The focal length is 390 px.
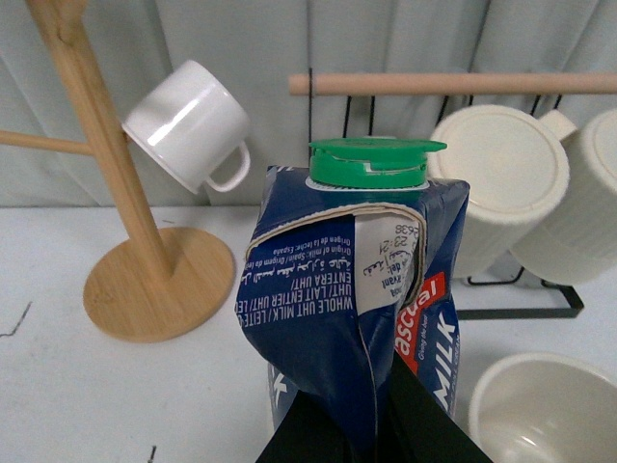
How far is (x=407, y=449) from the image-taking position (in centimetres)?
6.1

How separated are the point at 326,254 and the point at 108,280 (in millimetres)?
320

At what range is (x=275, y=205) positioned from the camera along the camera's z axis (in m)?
0.081

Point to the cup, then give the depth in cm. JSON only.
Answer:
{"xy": [545, 416], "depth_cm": 22.7}

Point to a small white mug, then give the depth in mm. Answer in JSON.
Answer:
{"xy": [188, 126], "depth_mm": 250}

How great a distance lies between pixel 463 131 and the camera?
214 millimetres

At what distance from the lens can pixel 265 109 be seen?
32.1cm

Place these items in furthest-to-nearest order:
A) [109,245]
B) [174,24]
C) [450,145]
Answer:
1. [109,245]
2. [174,24]
3. [450,145]

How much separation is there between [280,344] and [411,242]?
3.0cm

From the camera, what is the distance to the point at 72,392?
0.895 feet

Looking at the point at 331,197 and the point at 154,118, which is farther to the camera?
the point at 154,118

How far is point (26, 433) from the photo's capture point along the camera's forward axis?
0.252 m

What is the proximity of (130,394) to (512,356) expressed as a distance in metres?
0.249

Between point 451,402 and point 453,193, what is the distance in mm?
59

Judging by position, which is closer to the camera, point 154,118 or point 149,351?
point 154,118

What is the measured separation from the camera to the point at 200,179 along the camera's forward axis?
0.275 metres

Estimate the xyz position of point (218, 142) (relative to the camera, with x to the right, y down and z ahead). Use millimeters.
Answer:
(-62, -65, 265)

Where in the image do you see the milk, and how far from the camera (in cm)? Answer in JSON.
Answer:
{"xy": [357, 290], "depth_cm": 6.6}

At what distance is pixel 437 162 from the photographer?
20.7 centimetres

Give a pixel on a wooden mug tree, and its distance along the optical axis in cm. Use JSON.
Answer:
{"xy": [126, 193], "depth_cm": 26.8}

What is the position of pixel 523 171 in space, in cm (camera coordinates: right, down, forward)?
(11.5, -3.5, 20.5)
